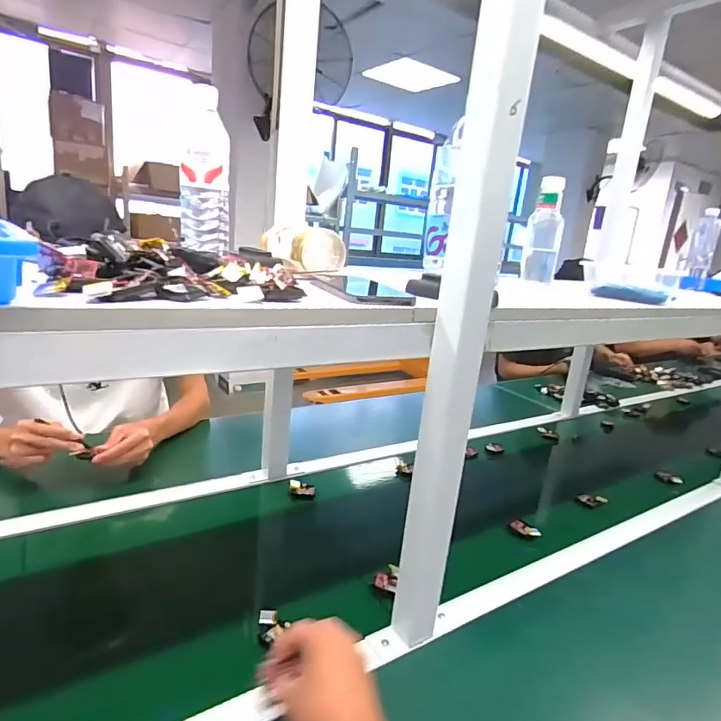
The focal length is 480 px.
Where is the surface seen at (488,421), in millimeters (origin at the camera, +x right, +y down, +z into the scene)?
(505, 240, 1898)

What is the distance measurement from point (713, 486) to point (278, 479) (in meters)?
0.941

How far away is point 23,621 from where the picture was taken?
100.5cm

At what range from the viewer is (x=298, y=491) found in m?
0.873

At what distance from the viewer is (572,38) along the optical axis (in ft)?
4.039

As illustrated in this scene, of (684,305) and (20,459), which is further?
(684,305)

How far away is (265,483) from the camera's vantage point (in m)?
0.926

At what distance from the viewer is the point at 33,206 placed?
2.642 ft

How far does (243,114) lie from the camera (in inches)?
101.40

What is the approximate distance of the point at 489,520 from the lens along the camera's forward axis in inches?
45.52

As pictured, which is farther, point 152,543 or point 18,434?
point 152,543

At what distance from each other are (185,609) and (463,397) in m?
1.003

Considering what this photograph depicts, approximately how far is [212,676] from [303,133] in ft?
2.532

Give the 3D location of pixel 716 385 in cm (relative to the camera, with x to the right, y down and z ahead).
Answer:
(130.4, 9.0, 175.9)

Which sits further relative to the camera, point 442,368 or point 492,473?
point 492,473

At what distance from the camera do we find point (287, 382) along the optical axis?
88.4cm

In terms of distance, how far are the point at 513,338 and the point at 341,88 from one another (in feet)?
4.742

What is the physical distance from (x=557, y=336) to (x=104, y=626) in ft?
5.427

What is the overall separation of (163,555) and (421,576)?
2.798 ft

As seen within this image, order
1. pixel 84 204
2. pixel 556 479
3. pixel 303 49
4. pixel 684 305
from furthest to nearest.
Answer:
1. pixel 556 479
2. pixel 684 305
3. pixel 84 204
4. pixel 303 49

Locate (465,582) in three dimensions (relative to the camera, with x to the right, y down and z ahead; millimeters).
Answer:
(176, 373, 809)

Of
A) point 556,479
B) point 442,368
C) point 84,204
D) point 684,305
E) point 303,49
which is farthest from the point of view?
point 556,479

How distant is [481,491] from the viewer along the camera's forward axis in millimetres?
1140
